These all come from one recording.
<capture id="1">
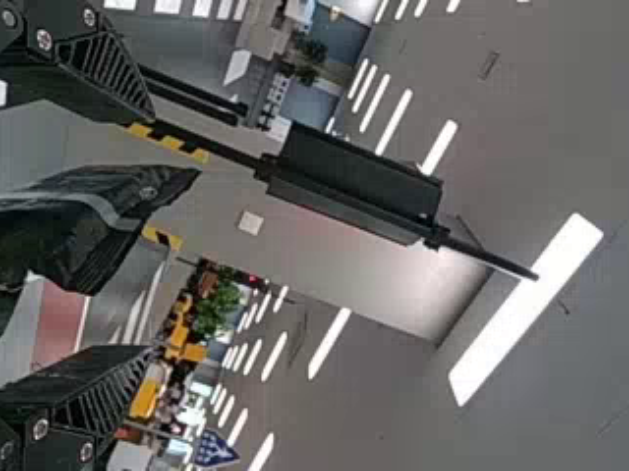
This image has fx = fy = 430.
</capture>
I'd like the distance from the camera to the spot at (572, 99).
2.49m from the camera.

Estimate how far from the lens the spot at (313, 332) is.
Somewhere near 6.05m.

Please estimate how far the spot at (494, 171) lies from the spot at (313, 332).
I'd say 3.76m.

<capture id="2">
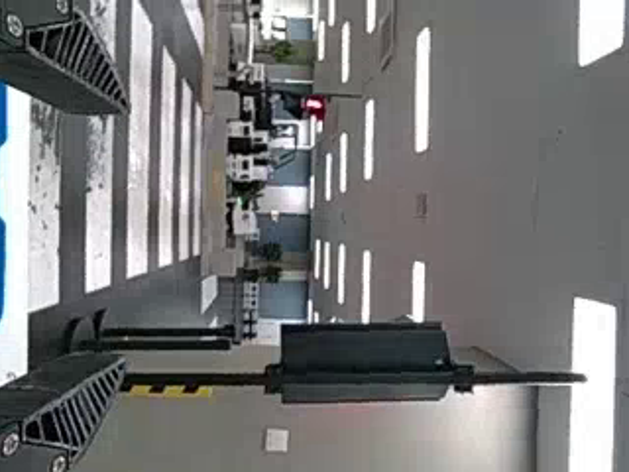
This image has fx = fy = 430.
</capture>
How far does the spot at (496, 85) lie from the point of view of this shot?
I'd estimate 2.98m.

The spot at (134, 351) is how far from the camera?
Its depth is about 2.53m.

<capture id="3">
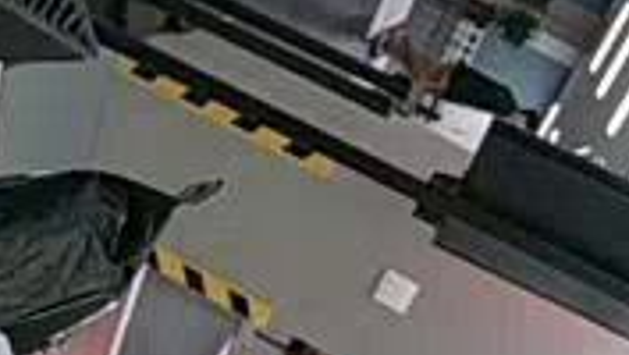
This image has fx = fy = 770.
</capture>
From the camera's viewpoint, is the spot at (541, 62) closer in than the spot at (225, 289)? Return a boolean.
false

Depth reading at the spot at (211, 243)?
Close to 2.61m.

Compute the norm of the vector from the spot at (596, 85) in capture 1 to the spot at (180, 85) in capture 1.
Straight line: 2.34m.

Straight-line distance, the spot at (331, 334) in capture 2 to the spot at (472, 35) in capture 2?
I get 2.74m.

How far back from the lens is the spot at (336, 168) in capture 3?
It's roughly 2.42m from the lens.

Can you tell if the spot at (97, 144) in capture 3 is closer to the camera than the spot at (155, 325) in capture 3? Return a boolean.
true

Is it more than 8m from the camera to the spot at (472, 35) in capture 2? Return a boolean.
false

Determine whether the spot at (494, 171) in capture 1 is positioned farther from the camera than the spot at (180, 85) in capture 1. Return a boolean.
true

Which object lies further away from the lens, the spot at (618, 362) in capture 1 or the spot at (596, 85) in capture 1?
It's the spot at (596, 85) in capture 1.

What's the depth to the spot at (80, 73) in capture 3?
Somewhere near 2.32m.

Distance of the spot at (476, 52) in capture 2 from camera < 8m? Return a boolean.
true

